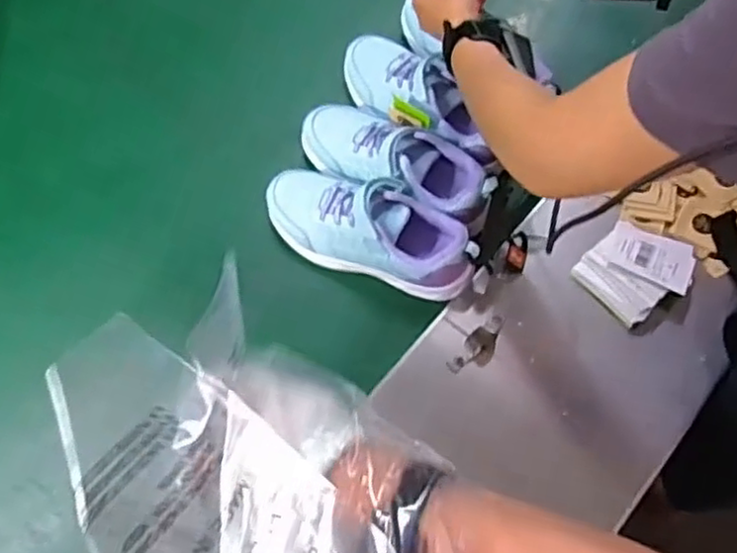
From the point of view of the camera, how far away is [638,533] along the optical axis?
49.82 inches

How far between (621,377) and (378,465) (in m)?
0.370

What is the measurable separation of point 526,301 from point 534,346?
0.050 meters

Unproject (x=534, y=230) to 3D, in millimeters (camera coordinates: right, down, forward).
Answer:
(175, -49, 739)

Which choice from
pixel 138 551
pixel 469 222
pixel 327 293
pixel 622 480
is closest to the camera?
pixel 138 551

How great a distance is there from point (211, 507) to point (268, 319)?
458 millimetres

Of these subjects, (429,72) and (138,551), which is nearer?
(138,551)

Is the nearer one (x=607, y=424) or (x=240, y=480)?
(x=240, y=480)

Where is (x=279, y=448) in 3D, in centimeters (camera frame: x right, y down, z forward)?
(-4.9, 9.5, 38.7)

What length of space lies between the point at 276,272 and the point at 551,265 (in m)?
0.316

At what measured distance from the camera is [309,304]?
2.680 feet

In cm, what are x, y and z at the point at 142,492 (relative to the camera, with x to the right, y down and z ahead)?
(-12.1, 11.5, 37.5)

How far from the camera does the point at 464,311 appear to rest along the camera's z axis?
711 mm

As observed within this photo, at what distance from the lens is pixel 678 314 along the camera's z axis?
2.254ft

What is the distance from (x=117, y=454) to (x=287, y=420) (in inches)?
3.79

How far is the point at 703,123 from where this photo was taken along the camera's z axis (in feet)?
1.202

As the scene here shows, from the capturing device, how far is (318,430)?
41.7 cm

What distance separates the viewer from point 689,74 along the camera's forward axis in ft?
1.191

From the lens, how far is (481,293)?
71.7 centimetres

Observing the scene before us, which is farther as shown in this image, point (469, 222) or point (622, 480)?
point (469, 222)

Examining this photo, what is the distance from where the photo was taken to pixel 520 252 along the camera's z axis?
0.716m

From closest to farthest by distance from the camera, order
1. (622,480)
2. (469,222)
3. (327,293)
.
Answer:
(622,480), (469,222), (327,293)

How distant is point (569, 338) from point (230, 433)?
43.0cm
